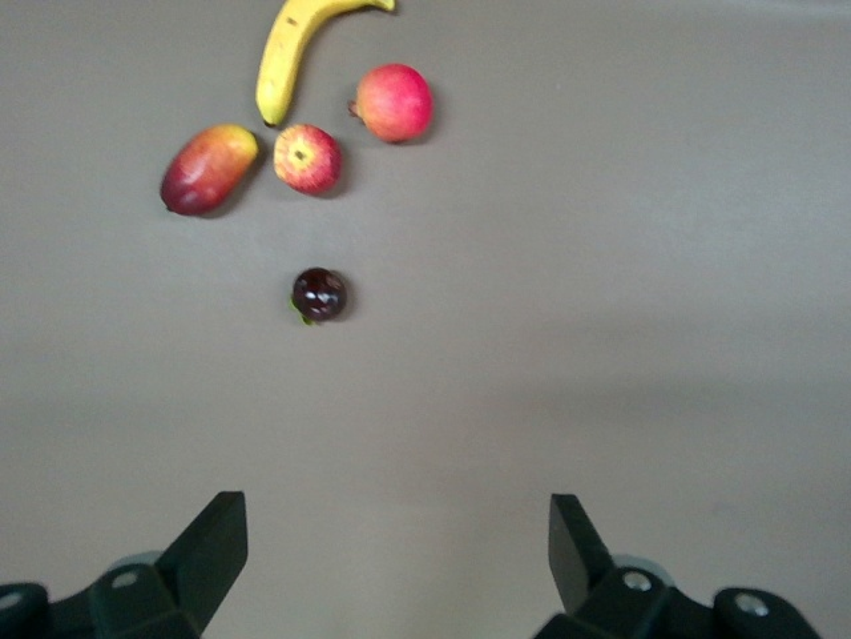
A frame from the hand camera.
will need to grip the small red apple @ <309, 159>, how wide is it
I need it in metres. Roughly is fine.
=> 0.07
In this picture, how far from the camera is the plain pinkish-red round fruit @ <394, 96>, in metres? Roughly is fine.
=> 0.51
is the plain pinkish-red round fruit @ <394, 96> thinner than 0.05 meters across
Yes or no?
=> No.
Please estimate how far the small red apple @ <309, 159> lies from the banana @ <270, 96>. I need it in metres. Roughly is fine.
=> 0.09
